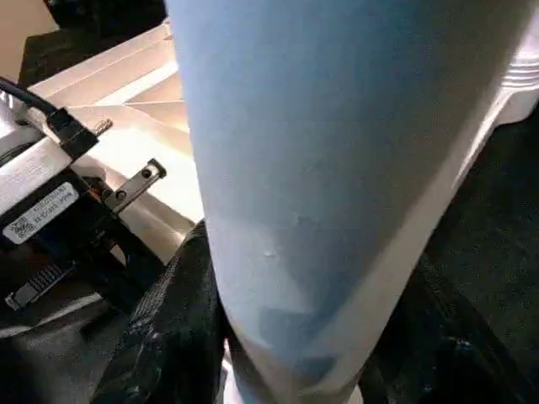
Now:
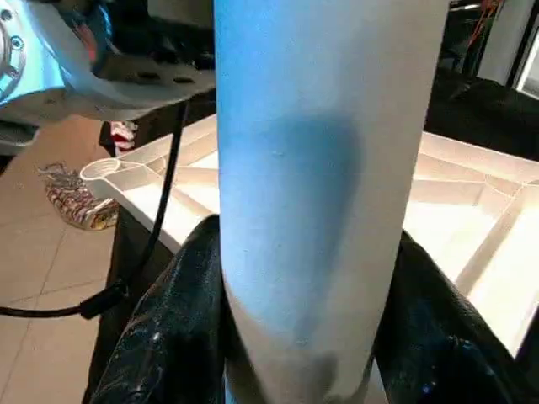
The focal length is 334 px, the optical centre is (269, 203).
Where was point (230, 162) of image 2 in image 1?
moved
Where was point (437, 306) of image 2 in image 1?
on the gripper
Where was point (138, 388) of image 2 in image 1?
on the gripper
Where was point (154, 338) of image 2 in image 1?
on the gripper
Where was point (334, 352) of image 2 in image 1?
moved
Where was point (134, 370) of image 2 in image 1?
on the gripper
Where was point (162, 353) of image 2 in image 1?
on the gripper
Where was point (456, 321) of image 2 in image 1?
on the gripper
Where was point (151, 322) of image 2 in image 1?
on the gripper
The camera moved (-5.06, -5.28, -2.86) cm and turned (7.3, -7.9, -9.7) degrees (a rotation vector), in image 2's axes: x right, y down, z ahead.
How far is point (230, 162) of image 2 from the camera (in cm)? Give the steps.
Same point in image 1: it moved, so can't triangulate
Estimated depth ≈ 6.6 cm
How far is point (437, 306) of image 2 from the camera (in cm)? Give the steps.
Same point in image 1: it moves with the camera, so can't triangulate
Estimated depth ≈ 6.6 cm
